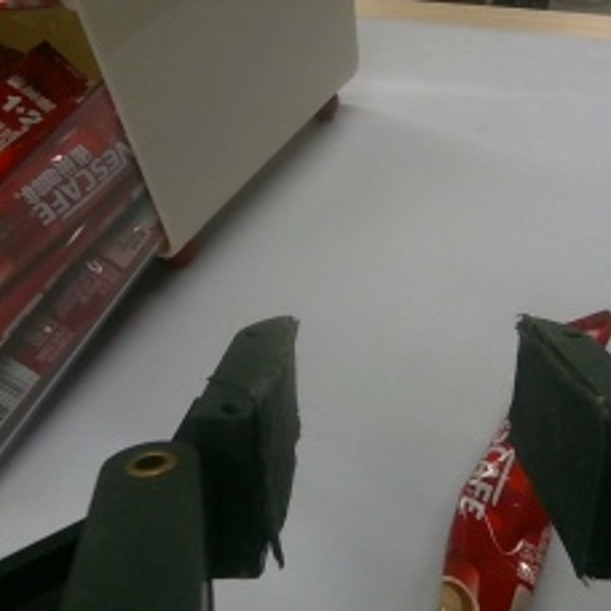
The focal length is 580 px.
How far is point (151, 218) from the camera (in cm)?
19.9
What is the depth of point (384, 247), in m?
0.233
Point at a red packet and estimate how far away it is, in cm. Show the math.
Pixel: (502, 523)
Edges: (451, 527), (544, 552)
Span in the image = √((544 - 451)² + (552 - 527)²) = 96 px
Physical span ≈ 2.3 cm
Distance = focal length · physical span / span in the image = 580 · 2.3 / 96 = 13.9 cm
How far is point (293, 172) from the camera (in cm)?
27.5
